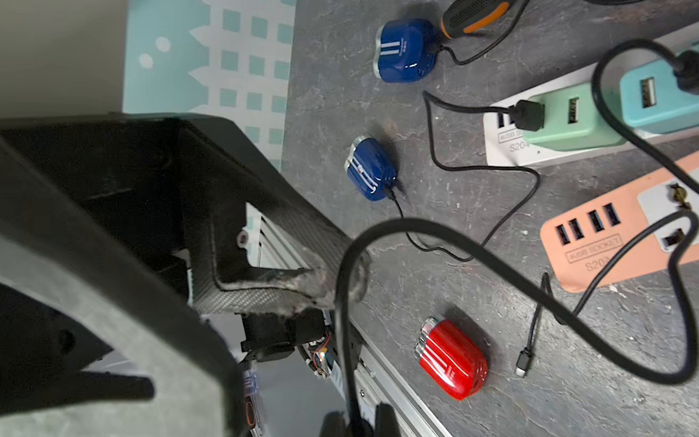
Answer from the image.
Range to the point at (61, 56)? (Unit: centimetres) 10.0
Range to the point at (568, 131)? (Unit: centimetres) 19.4
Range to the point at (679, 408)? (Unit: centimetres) 21.7
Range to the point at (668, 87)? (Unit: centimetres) 16.0
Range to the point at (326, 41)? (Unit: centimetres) 54.7
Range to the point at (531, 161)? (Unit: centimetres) 25.9
